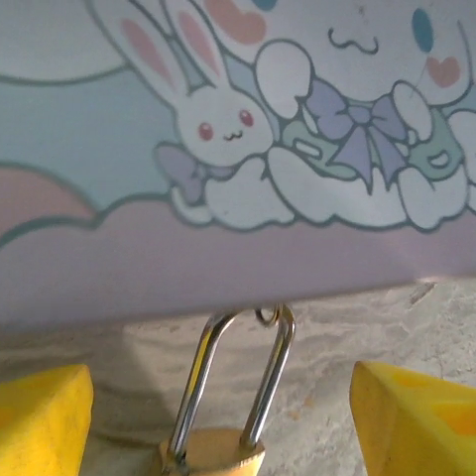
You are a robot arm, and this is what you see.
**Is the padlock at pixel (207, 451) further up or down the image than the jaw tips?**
Down.

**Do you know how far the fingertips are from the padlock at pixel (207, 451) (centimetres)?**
About 2.3 cm.

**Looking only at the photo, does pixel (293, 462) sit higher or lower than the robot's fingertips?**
Lower.

